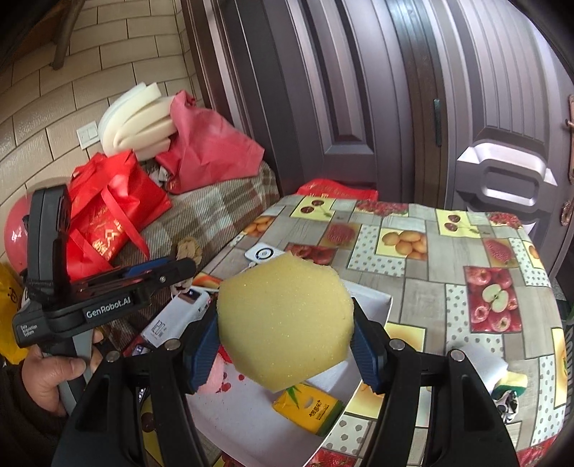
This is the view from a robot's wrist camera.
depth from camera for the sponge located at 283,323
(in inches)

3.5 inches

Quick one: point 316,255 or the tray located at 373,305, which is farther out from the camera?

Point 316,255

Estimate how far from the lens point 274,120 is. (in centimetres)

75.3 centimetres

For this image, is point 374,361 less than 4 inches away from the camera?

Yes

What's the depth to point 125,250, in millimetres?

438 millimetres

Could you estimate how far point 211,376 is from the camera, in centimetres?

24.7 centimetres

